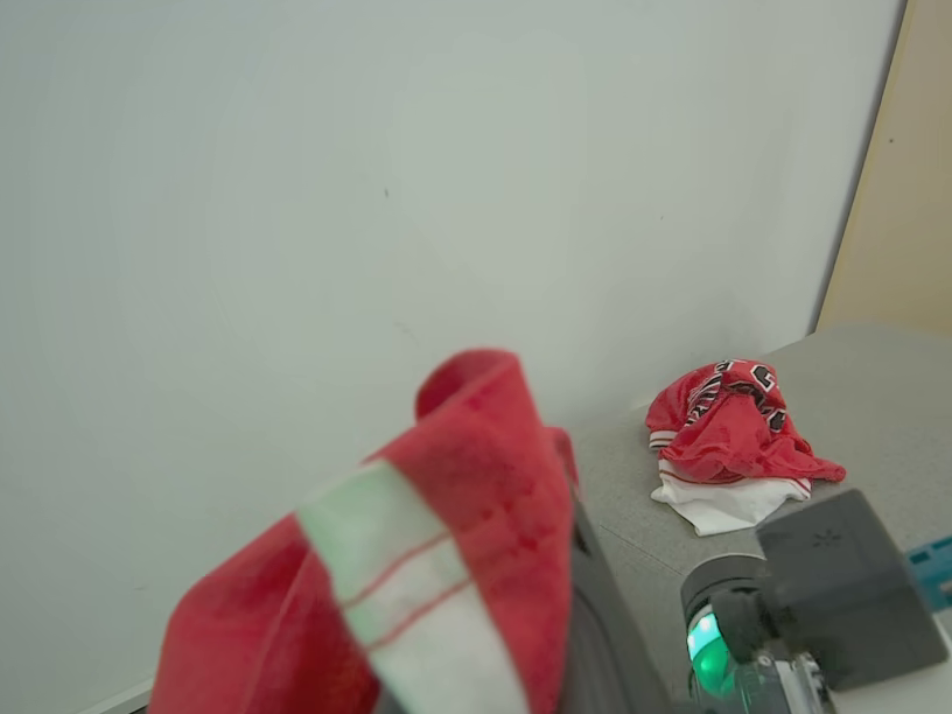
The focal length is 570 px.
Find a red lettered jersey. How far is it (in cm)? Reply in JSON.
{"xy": [732, 427], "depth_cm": 52.7}
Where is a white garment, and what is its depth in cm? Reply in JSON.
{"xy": [720, 510], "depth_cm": 54.0}
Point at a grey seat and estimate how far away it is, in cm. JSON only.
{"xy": [946, 410], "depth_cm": 70.9}
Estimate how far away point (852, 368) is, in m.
0.823
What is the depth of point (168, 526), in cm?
61.3
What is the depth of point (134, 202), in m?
0.493
